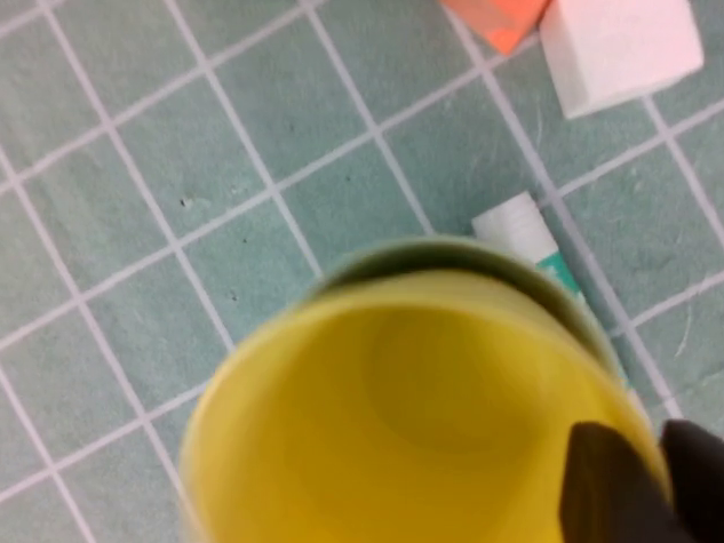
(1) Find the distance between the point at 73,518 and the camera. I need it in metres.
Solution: 0.256 m.
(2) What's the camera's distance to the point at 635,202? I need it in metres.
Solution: 0.234 m.
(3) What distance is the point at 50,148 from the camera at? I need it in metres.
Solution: 0.252 m.
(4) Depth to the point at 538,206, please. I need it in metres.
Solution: 0.237 m.
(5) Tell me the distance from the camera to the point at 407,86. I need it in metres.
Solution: 0.240 m.
